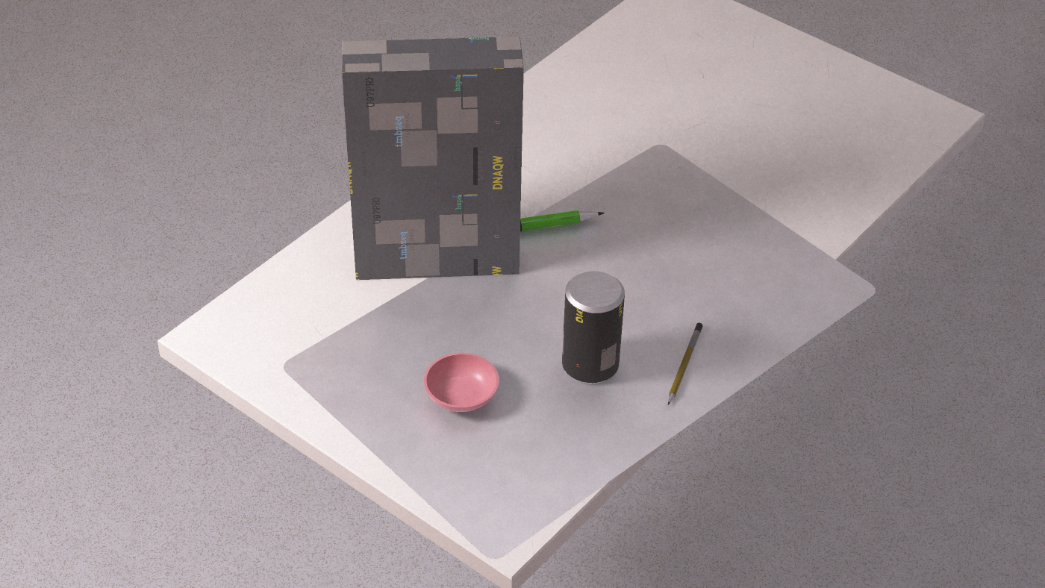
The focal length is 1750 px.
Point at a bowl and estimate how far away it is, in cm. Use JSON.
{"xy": [461, 381], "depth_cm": 199.8}
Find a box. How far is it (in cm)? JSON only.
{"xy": [434, 155], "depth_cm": 199.3}
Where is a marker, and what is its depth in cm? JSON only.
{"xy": [556, 219], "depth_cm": 218.5}
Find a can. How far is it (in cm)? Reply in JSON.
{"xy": [593, 327], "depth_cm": 193.6}
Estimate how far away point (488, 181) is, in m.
2.026
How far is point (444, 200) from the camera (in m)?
2.041
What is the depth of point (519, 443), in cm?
193.8
